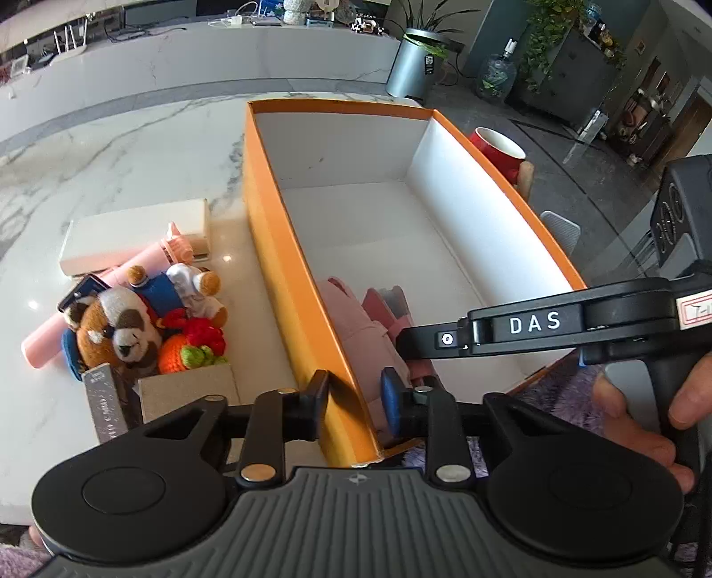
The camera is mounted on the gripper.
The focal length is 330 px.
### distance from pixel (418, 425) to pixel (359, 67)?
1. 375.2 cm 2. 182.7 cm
2

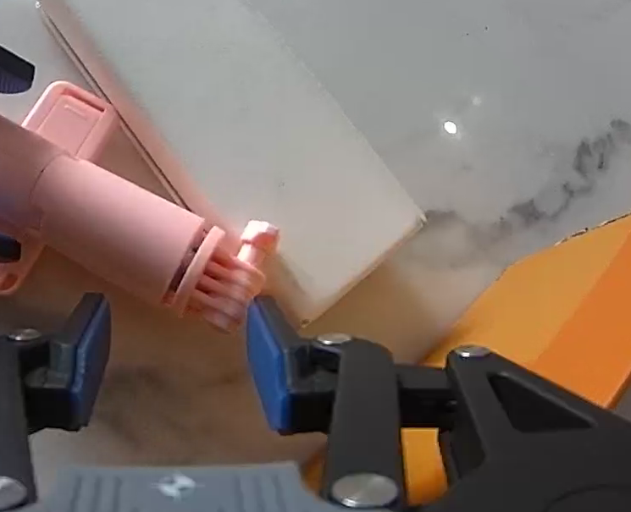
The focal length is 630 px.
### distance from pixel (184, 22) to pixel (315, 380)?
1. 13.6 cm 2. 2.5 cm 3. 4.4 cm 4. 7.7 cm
1

